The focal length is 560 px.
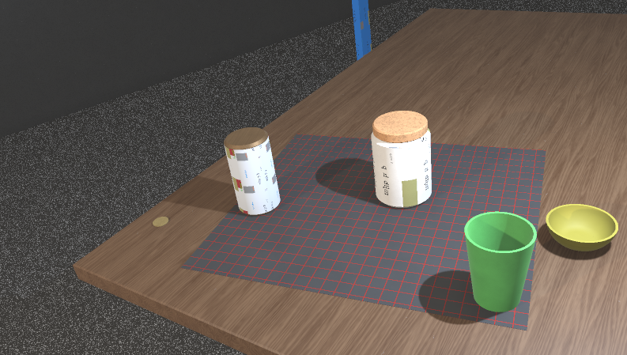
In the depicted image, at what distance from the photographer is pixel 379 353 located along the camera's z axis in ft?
1.974

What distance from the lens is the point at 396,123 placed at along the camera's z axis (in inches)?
31.14

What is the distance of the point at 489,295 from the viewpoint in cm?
61.9

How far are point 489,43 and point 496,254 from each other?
0.939 meters

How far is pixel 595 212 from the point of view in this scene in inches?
28.40

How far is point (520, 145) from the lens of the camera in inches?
37.06

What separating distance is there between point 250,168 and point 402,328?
0.321 metres

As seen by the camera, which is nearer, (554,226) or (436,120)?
(554,226)

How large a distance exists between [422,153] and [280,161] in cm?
30.1

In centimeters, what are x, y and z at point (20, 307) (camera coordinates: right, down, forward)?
(-96.1, 42.7, 184.3)

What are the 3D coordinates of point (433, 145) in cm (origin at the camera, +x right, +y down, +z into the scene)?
(20.9, -5.5, 97.7)

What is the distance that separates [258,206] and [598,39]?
0.956m

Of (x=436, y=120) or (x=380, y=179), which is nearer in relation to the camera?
(x=380, y=179)

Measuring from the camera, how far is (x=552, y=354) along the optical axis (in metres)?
0.573

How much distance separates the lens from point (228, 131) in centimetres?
281.4

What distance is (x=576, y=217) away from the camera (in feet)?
2.410

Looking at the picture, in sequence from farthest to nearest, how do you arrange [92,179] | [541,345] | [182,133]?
[182,133], [92,179], [541,345]
